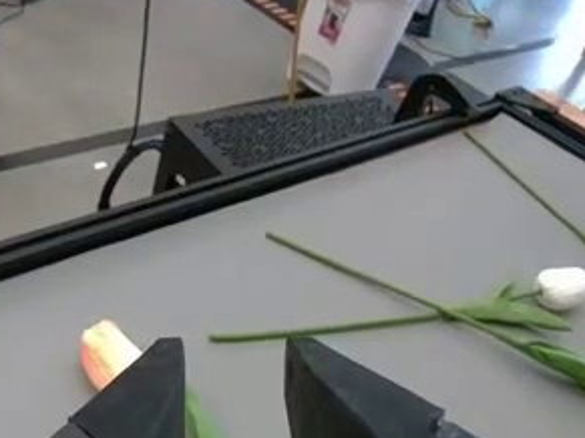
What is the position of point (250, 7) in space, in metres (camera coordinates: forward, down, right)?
(3.191, -1.008, -0.216)

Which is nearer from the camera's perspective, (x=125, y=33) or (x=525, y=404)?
(x=525, y=404)

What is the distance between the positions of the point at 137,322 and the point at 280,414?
0.107 meters

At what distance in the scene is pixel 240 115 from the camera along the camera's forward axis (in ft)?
4.074

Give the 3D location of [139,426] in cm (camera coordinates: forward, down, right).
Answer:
(7.0, 2.3, -1.7)

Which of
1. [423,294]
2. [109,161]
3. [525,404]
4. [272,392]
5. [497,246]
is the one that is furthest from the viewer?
[109,161]

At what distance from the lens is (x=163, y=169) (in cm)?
121.8

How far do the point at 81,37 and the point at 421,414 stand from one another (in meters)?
2.675

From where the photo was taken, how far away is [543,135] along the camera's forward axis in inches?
32.54

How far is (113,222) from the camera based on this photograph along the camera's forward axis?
45.6cm

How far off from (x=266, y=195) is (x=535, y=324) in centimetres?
23.3

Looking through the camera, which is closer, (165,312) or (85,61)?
(165,312)

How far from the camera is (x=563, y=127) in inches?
33.48

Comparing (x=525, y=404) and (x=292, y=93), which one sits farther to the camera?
(x=292, y=93)

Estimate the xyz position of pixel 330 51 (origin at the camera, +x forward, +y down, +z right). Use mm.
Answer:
(2532, -620, 127)

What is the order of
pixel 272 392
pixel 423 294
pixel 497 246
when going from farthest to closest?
pixel 497 246
pixel 423 294
pixel 272 392

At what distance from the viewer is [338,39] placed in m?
2.492

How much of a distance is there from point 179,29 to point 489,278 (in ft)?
8.052

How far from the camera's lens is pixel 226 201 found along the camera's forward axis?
0.536m

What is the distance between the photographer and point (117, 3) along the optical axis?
282.4 centimetres

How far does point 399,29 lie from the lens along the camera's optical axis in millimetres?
2510

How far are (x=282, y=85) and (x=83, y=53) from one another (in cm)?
78.4

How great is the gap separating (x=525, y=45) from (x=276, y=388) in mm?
3770
